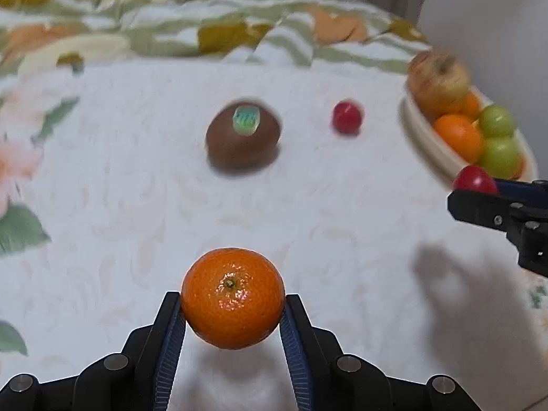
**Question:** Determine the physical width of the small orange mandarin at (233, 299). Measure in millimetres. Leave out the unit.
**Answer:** 35

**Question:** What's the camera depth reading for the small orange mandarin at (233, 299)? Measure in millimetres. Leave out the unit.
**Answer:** 99

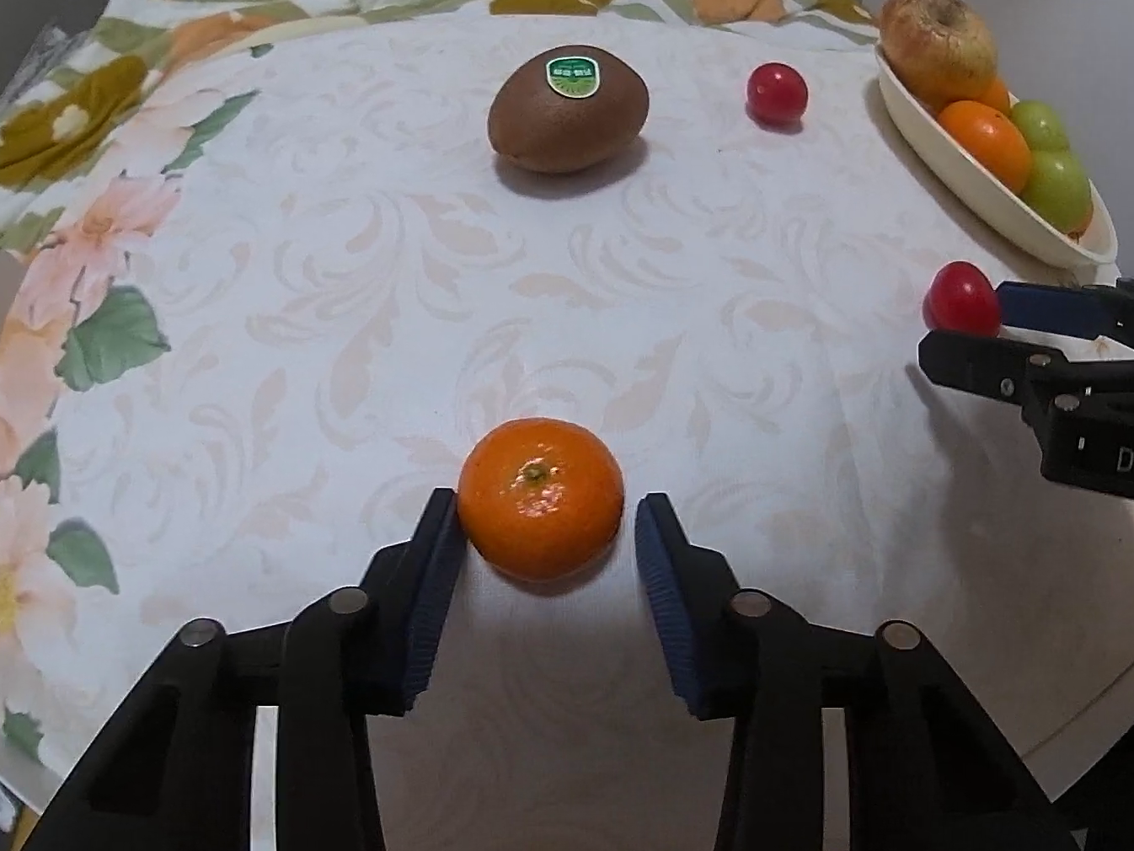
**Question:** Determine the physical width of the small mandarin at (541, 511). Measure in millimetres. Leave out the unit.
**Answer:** 36

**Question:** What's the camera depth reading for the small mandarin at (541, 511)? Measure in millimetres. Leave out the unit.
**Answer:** 100

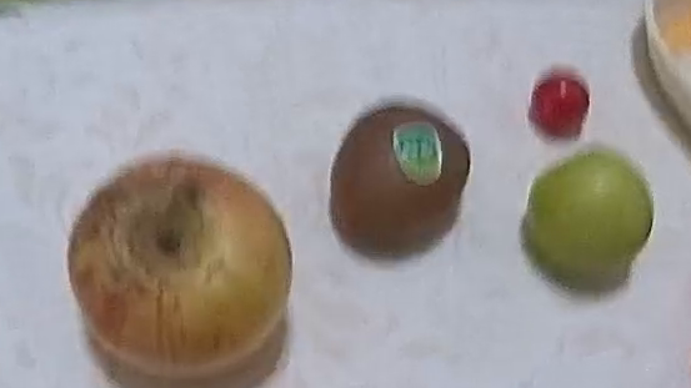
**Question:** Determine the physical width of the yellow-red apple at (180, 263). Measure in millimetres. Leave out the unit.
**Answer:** 69

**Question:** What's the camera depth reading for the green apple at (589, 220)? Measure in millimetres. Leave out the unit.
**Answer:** 275

